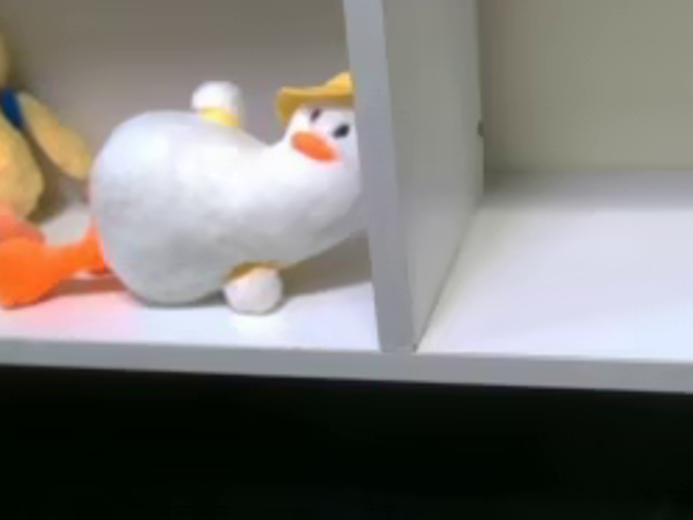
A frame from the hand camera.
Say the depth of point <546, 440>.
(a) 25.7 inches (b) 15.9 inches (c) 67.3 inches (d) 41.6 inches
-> b
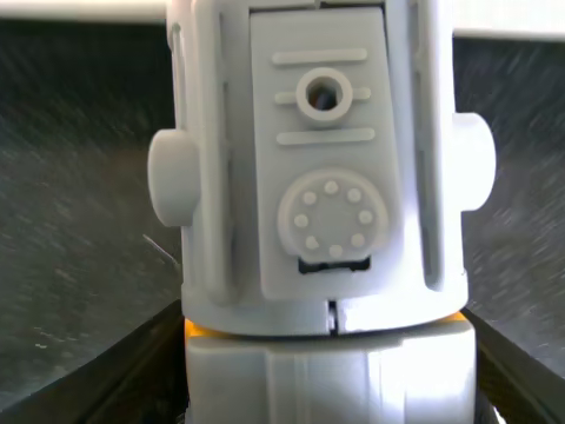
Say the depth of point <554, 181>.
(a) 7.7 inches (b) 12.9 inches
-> a
